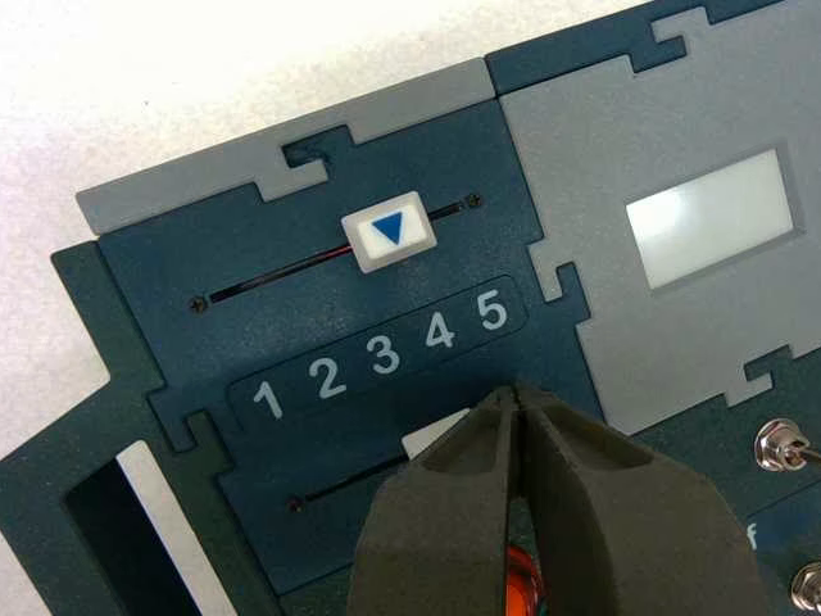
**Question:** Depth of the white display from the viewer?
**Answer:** Roughly 15.6 cm.

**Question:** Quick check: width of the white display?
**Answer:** Roughly 2.5 cm.

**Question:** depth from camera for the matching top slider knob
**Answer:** Roughly 12.2 cm.

